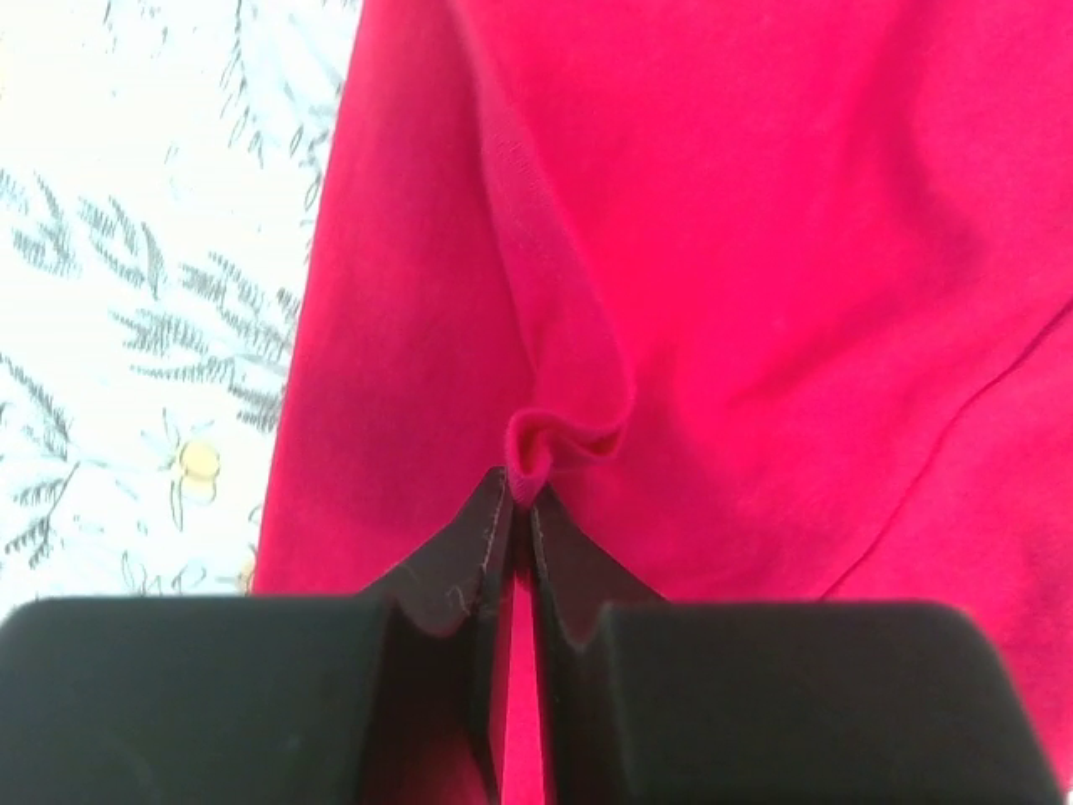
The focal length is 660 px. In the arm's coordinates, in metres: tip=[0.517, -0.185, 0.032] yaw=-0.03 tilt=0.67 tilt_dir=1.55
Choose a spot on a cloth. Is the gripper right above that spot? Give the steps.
Cloth: pixel (721, 267)
Where the gripper would land: (517, 488)
Offset right in the image ≈ 0.044 m
Offset up in the image ≈ 0.049 m
Image right, in the arm's axes = (cos(yaw), sin(yaw)) = (cos(-0.03), sin(-0.03)) = (1.000, -0.030)
Image up, in the arm's axes = (-sin(yaw), cos(yaw)) = (0.030, 1.000)
Move = offset right × image right + offset up × image up = 0.044 × (1.000, -0.030) + 0.049 × (0.030, 1.000) = (0.045, 0.048) m
New position = tip + move = (0.517, -0.185) + (0.045, 0.048) = (0.562, -0.137) m
Length of the move = √(0.045² + 0.048²) = 0.066 m
Lined up (within 0.02 m)? 0.066 ≥ 0.02, so no
